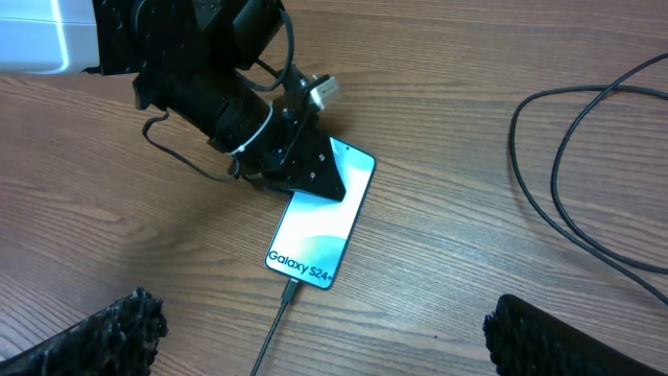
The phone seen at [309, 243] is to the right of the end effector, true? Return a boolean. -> false
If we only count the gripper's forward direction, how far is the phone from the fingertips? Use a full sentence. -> In the pointing direction, the distance still to close between the jaws and the phone is 23.6cm.
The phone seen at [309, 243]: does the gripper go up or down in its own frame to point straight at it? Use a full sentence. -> In the tool frame, pointing straight at the phone seen at [309, 243] requires the gripper to move down.
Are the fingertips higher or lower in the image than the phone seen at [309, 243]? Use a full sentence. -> In the image, the fingertips appear lower than the phone seen at [309, 243].
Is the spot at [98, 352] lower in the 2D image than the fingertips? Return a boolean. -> True.
